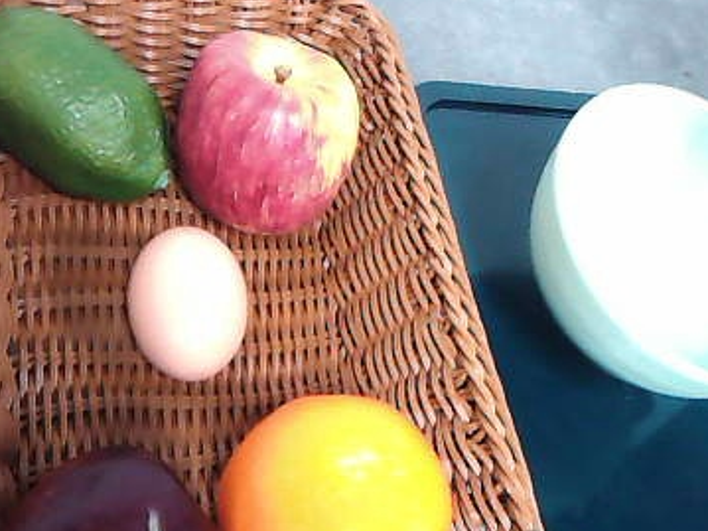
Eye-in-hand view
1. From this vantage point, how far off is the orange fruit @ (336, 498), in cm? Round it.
27 centimetres
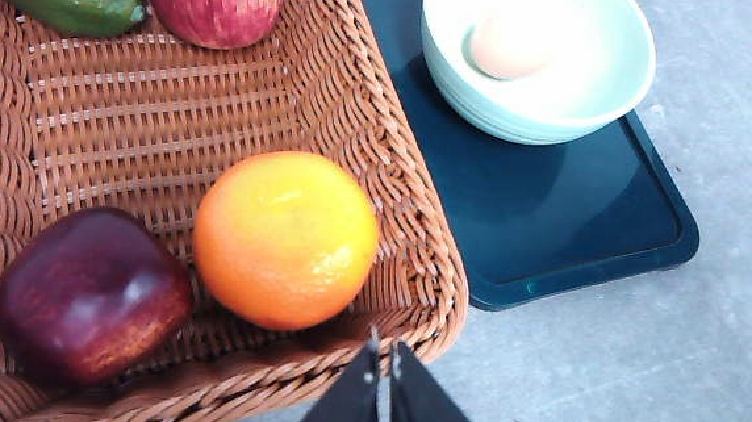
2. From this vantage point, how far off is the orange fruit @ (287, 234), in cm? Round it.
23 centimetres
